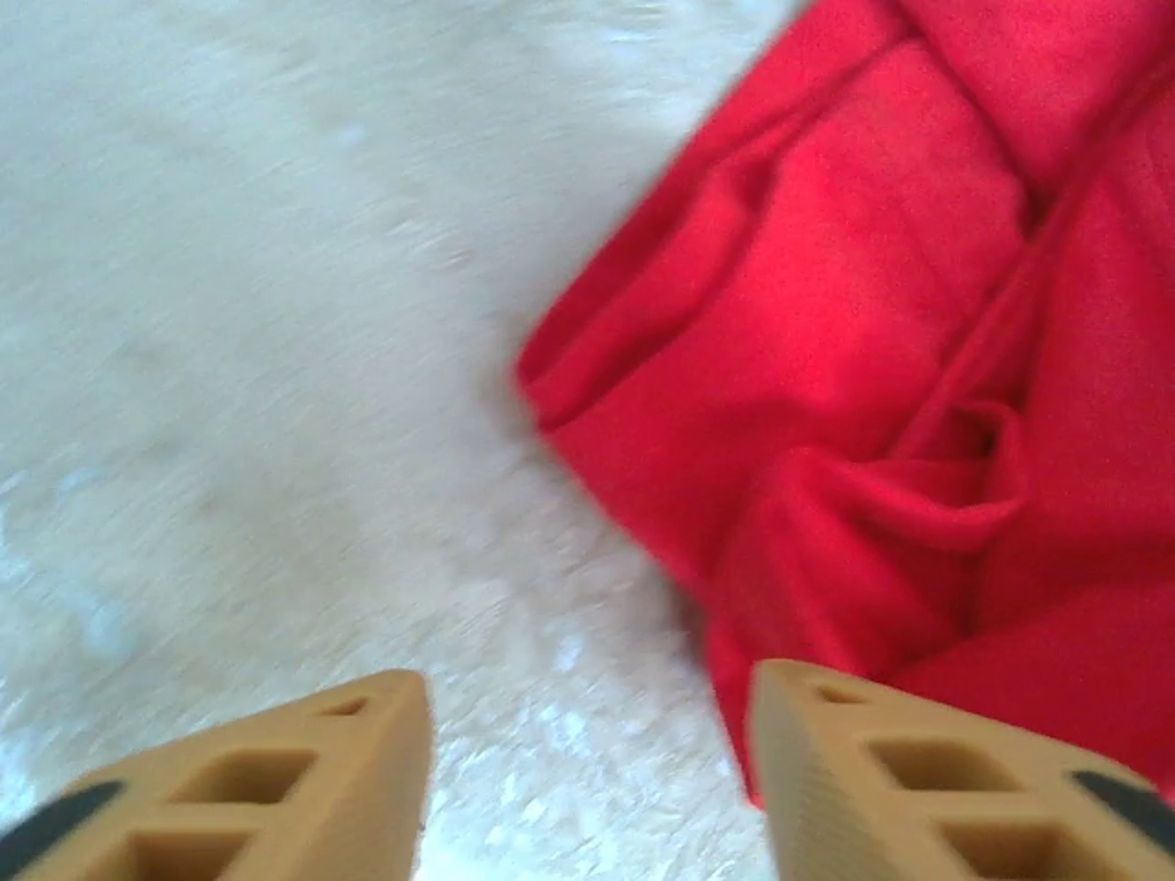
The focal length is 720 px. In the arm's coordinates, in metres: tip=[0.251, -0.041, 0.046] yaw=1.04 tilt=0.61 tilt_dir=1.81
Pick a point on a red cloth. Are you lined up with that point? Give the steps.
Red cloth: at (858, 371)
Where the gripper would land if lowered vertically: (502, 630)
Gap right in the image: about 0.066 m
Gap up in the image: about 0.046 m
Image right, in the arm's axes = (cos(yaw), sin(yaw)) = (cos(1.04), sin(1.04)) = (0.506, 0.862)
Image up, in the arm's axes = (-sin(yaw), cos(yaw)) = (-0.862, 0.506)
Move = gap right * image right + gap up * image up = 0.066 * (0.506, 0.862) + 0.046 * (-0.862, 0.506) = (-0.006, 0.080) m
New position = tip + move = (0.251, -0.041) + (-0.006, 0.080) = (0.245, 0.039) m
Distance to move = sqrt((-0.006)^2 + 0.080^2) = 0.080 m
Lined up (within 0.02 m)? 0.080 >= 0.02, so no
